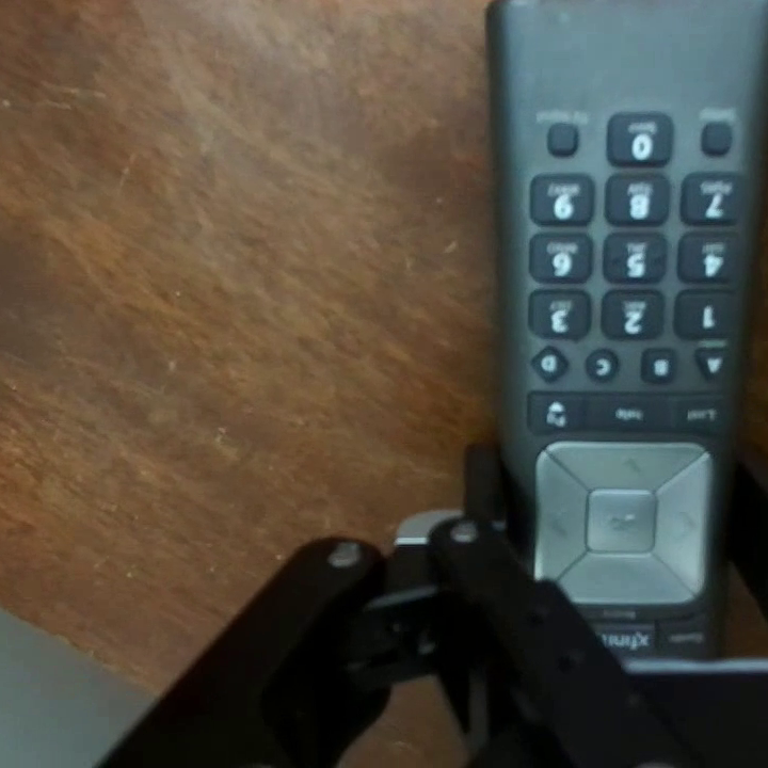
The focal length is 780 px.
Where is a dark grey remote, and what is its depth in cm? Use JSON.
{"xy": [635, 81], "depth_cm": 12.9}
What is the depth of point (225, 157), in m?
0.161
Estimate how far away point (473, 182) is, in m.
0.160
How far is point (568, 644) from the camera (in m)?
0.091
